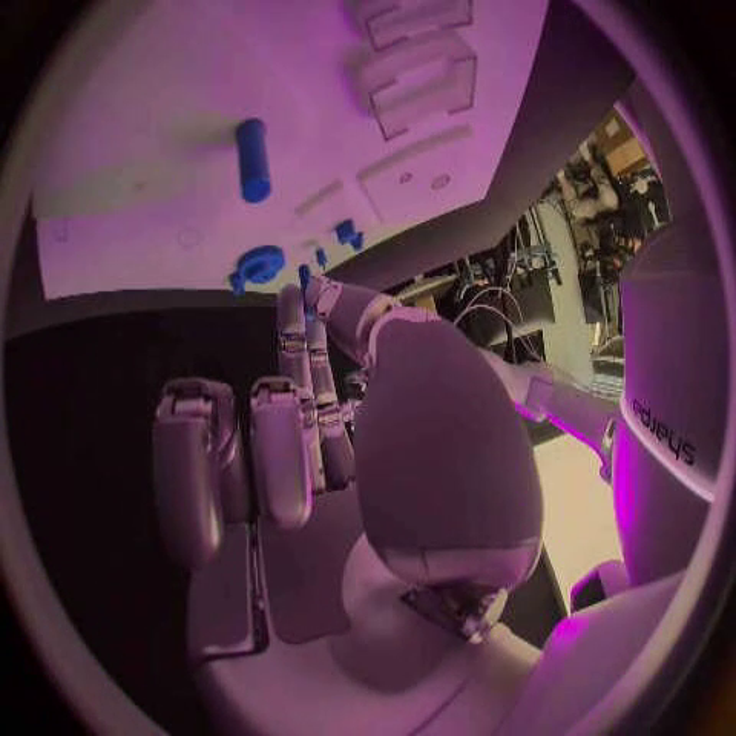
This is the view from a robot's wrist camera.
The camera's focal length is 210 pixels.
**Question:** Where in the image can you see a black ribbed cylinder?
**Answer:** I don't see a black ribbed cylinder.

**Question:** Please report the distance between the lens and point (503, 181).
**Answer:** 21.4 centimetres

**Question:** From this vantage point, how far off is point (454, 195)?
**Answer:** 22.7 centimetres

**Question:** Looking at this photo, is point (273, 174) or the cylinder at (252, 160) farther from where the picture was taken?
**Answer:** point (273, 174)

